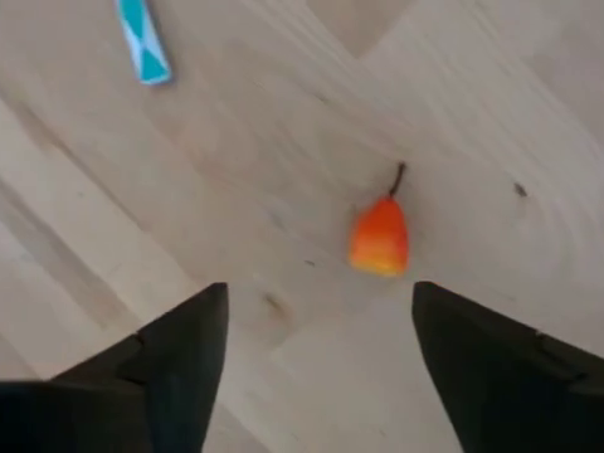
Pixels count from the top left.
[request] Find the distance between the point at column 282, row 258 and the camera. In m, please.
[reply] Approximately 0.213 metres
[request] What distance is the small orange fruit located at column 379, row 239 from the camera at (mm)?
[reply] Approximately 179 millimetres
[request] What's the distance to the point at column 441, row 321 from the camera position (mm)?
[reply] Approximately 91 millimetres
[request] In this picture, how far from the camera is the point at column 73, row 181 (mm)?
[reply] Approximately 224 millimetres
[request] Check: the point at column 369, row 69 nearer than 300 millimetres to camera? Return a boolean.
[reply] True
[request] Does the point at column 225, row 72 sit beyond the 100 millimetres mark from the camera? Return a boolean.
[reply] True
